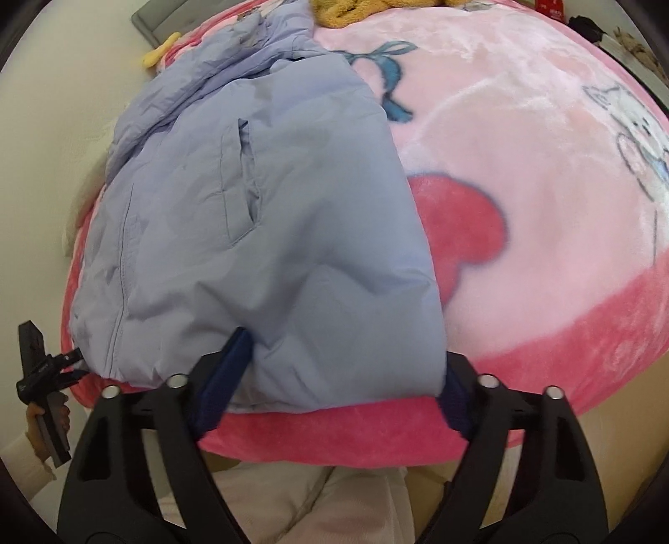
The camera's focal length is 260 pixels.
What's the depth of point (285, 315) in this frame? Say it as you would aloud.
eleven centimetres
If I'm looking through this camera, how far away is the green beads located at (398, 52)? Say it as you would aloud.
not visible
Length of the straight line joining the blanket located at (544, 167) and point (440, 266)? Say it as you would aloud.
ten centimetres
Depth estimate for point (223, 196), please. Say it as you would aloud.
fourteen centimetres
